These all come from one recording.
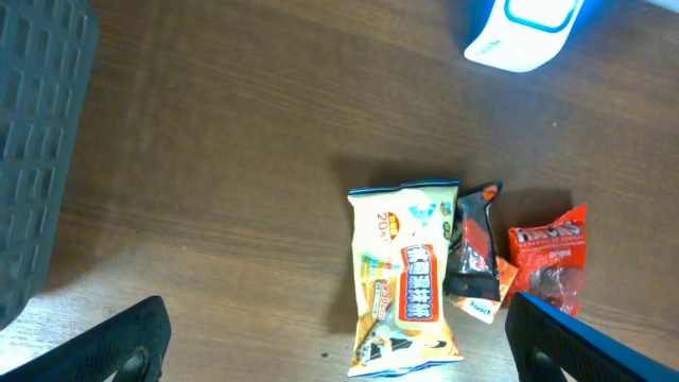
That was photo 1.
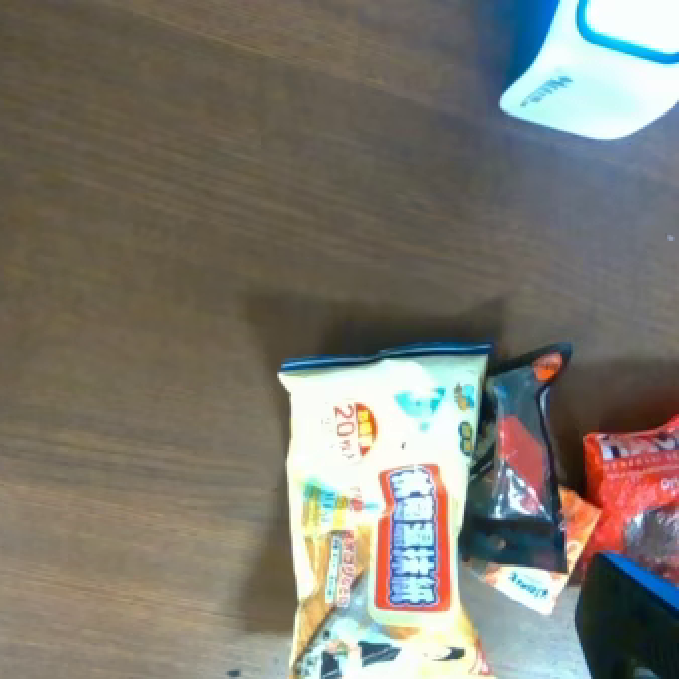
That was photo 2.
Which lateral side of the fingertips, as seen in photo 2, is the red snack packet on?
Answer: right
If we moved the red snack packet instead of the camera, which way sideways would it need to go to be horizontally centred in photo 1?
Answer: left
